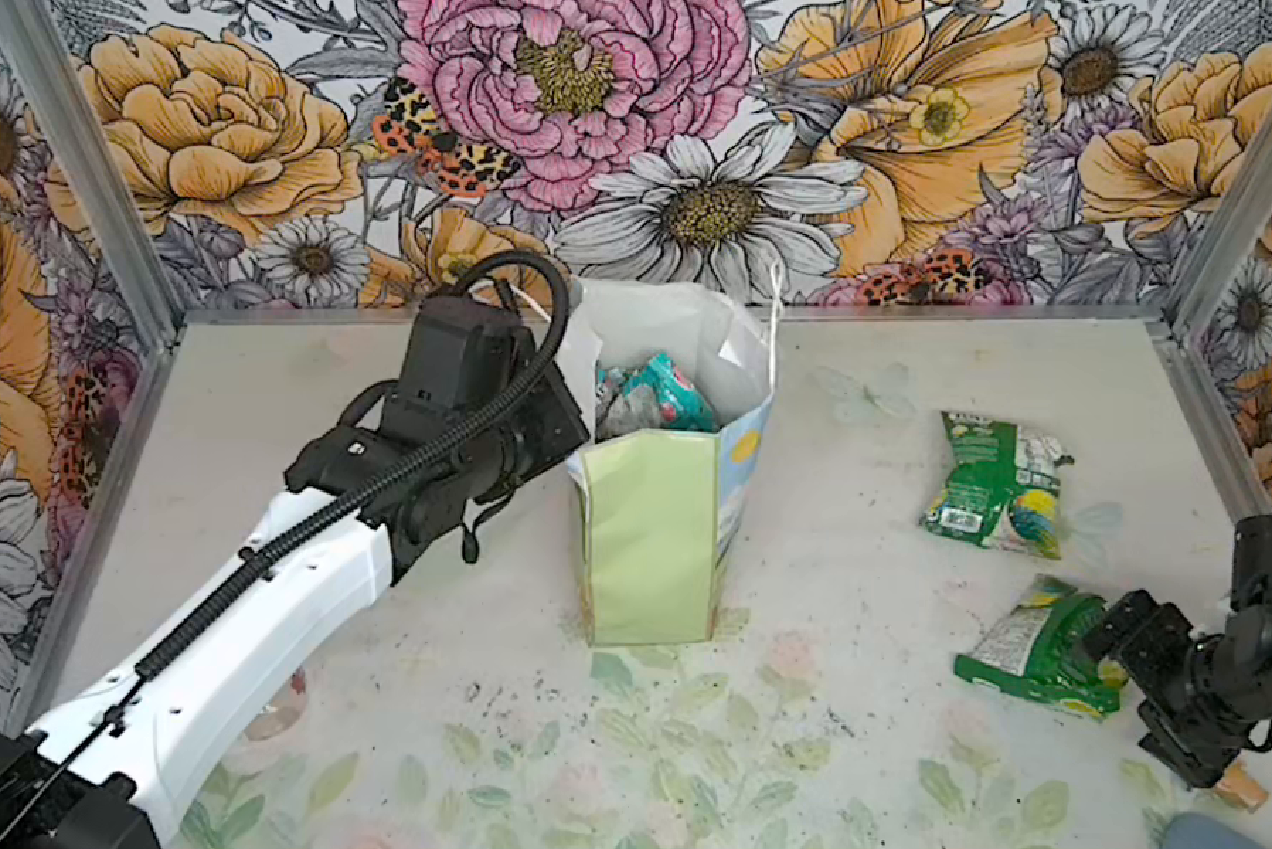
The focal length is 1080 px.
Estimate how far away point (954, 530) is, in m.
1.028
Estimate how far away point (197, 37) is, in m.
1.008
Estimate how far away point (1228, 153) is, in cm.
112.0
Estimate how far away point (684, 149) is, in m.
1.108
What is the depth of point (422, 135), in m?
1.091
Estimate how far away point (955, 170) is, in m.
1.122
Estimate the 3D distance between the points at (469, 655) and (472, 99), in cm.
53.7
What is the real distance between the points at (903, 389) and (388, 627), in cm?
59.9
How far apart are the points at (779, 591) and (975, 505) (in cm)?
20.6
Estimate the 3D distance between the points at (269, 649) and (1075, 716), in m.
0.680
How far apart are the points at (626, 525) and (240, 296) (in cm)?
66.1
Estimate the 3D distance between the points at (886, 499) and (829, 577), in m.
0.116
